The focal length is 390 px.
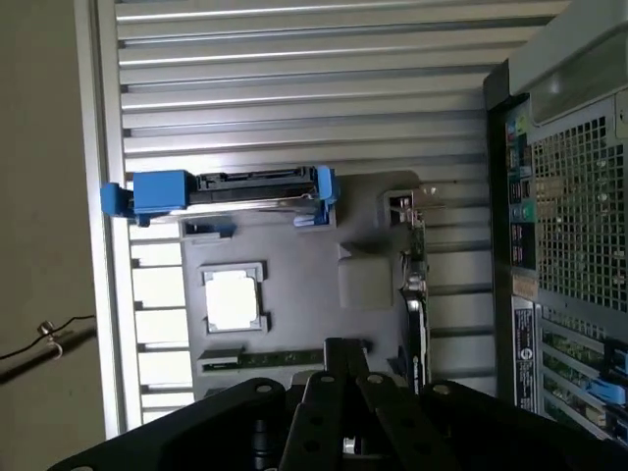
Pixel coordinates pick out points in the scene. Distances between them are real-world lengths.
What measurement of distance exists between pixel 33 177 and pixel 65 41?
44.5 cm

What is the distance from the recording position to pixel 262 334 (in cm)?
34.0

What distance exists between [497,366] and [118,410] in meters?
0.35

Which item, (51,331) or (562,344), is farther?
(51,331)

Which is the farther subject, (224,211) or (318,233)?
(318,233)

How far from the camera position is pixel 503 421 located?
0.288 ft

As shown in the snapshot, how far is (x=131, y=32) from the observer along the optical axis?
0.35 meters

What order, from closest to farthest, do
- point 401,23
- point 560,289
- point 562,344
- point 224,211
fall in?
point 224,211
point 560,289
point 562,344
point 401,23

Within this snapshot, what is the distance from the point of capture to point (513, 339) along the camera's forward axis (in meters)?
0.34

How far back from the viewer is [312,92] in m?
0.35

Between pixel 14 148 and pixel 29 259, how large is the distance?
1.189 feet

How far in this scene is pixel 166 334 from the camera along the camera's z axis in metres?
0.36

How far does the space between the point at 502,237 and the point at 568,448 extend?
0.926ft

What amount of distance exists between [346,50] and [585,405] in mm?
341

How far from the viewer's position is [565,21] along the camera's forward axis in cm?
22.3

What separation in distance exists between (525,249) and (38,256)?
1.41m

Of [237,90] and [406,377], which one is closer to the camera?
[406,377]

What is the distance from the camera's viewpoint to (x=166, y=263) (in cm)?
35.7

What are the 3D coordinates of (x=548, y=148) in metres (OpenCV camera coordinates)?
(0.166, -0.065, 0.271)

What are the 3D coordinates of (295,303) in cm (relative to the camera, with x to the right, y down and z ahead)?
(-1.6, 5.7, 34.6)

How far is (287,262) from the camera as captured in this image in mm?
345

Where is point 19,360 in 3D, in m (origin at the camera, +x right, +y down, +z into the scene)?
(-0.365, 0.150, 0.474)

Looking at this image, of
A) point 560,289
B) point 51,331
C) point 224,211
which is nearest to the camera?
point 224,211
